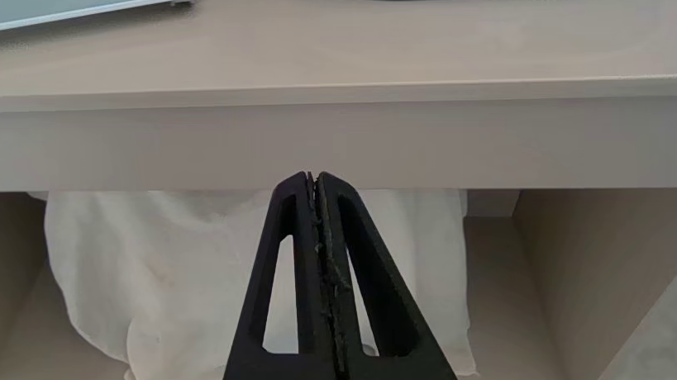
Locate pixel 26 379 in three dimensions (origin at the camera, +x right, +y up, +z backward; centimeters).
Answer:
(-45.2, -27.4, -71.4)

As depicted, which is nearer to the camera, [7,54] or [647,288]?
[7,54]

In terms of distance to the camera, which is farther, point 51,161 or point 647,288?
point 647,288

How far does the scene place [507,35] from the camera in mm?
418

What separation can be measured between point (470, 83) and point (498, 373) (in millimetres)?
518

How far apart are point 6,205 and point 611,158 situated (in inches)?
31.33

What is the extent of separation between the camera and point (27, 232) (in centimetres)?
83.1

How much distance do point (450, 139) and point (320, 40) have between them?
0.395ft

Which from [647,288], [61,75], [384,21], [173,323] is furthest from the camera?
[173,323]

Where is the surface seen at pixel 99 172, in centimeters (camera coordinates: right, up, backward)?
(-19.6, 1.5, -42.1)

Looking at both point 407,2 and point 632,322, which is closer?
point 407,2

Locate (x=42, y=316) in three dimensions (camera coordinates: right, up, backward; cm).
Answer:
(-46.6, -19.9, -78.6)

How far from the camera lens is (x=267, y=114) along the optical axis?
383 mm

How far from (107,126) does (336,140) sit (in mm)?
172

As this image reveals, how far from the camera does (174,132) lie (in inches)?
15.42

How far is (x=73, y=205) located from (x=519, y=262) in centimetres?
66.7

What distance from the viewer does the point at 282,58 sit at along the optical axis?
15.45 inches

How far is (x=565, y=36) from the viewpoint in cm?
41.6

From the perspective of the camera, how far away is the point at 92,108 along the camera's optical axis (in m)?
0.371

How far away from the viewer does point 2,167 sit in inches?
16.27

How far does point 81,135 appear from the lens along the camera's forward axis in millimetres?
391

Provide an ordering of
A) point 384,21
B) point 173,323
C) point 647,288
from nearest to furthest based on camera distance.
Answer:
point 384,21 < point 647,288 < point 173,323

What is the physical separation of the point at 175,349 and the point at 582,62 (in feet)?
1.889
